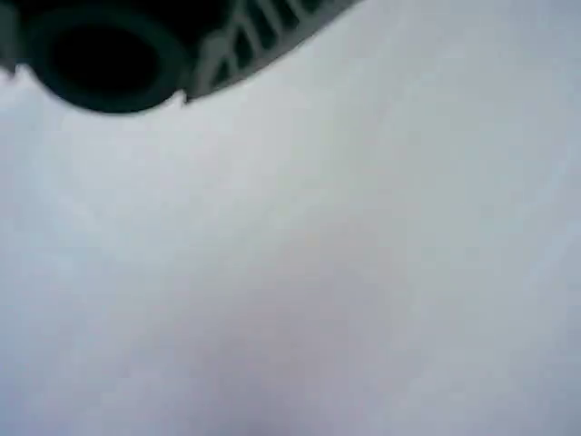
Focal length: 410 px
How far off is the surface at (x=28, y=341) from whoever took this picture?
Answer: I'd estimate 258 mm.
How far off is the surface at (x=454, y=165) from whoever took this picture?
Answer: I'd estimate 307 mm.
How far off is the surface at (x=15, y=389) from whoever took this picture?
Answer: I'd estimate 251 mm.
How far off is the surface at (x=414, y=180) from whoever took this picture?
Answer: I'd estimate 303 mm.
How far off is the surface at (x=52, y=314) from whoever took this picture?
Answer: I'd estimate 262 mm.
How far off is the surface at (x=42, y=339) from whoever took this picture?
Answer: I'd estimate 259 mm.
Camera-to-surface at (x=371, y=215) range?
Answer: Roughly 295 mm.
